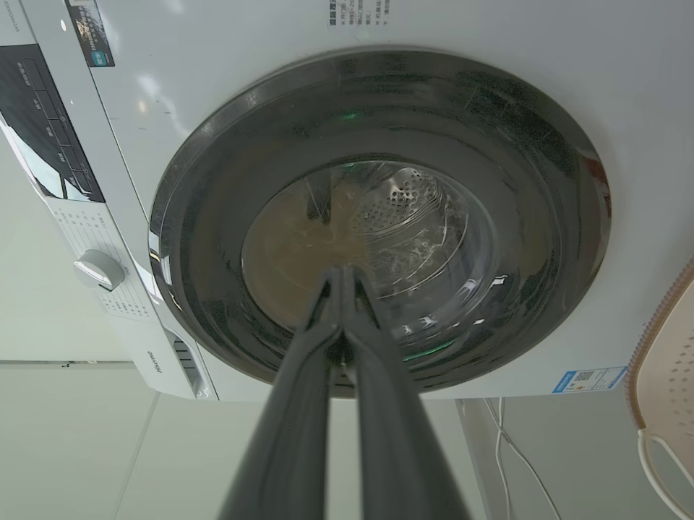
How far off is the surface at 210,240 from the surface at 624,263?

roughly 50.4 cm

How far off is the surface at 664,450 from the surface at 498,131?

roughly 44.7 cm

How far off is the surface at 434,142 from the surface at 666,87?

roughly 22.4 cm

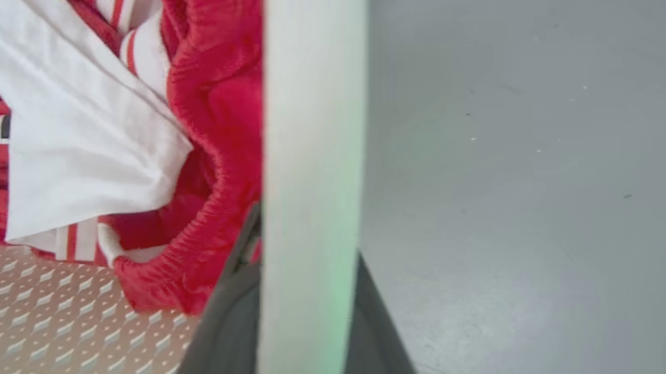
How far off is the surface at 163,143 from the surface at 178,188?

roughly 2.3 cm

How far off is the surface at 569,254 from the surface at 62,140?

roughly 26.2 cm

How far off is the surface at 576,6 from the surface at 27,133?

roughly 25.7 cm

